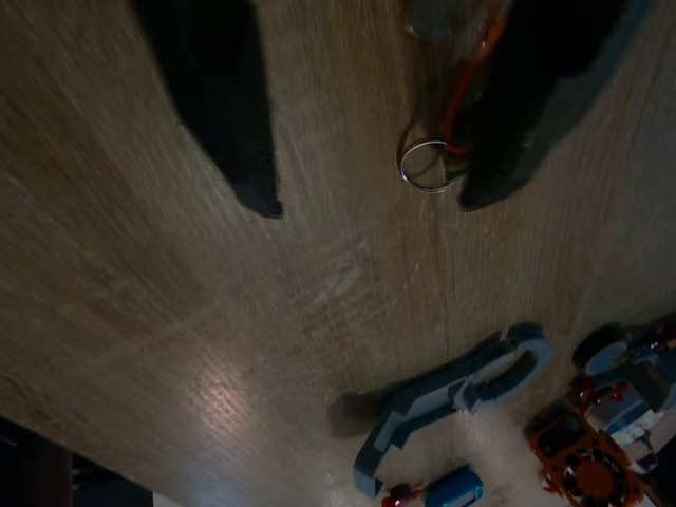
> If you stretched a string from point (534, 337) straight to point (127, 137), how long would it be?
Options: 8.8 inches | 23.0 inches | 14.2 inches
8.8 inches
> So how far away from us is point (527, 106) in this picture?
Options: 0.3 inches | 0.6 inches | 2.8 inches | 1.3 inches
2.8 inches
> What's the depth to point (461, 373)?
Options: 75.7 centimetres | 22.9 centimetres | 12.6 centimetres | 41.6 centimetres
22.9 centimetres
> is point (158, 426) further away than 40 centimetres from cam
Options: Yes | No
No
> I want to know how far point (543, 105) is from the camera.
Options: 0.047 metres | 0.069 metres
0.069 metres
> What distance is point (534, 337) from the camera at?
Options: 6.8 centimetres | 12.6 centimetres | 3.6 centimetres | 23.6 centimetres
23.6 centimetres
